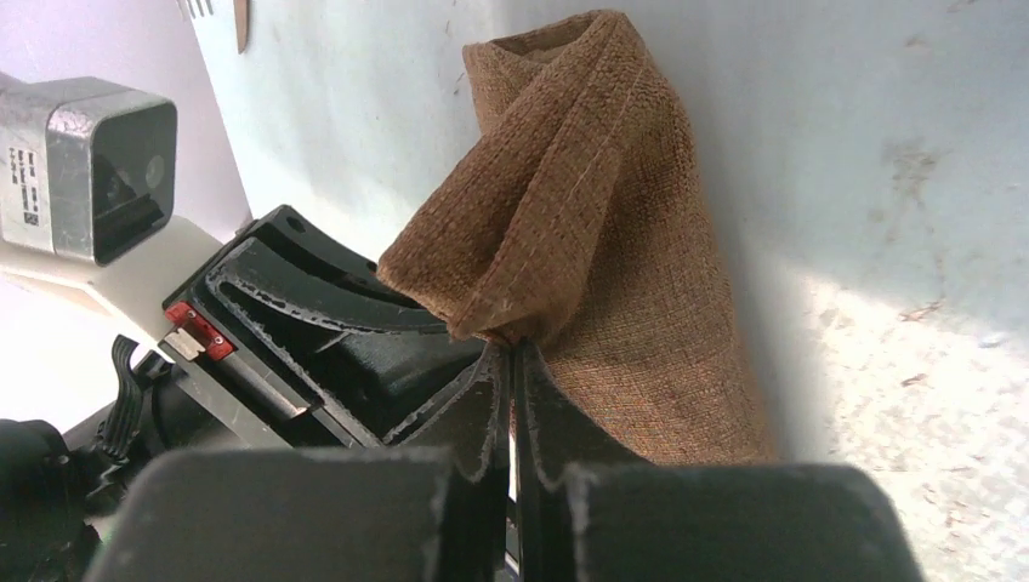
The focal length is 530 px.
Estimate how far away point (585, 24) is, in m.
0.13
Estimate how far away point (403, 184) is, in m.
0.27
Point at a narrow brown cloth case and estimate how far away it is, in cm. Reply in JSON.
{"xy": [555, 251], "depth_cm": 10.8}
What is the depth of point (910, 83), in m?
0.10
